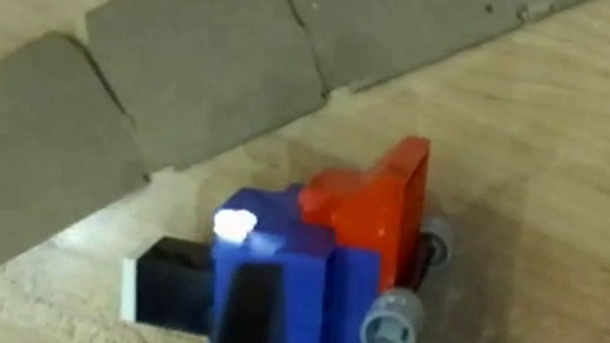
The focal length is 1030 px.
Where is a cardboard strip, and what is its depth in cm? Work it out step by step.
Location: (198, 41)
Opposite edges: (119, 101), (293, 14)
Apparent span = √((293 − 119)² + (101 − 14)²) = 195 px
Physical span ≈ 4.9 cm
Depth = focal length × physical span / apparent span = 1030 × 4.9 / 195 = 25.9 cm
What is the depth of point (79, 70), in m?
0.251
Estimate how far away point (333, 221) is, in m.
0.212
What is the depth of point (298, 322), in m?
0.209
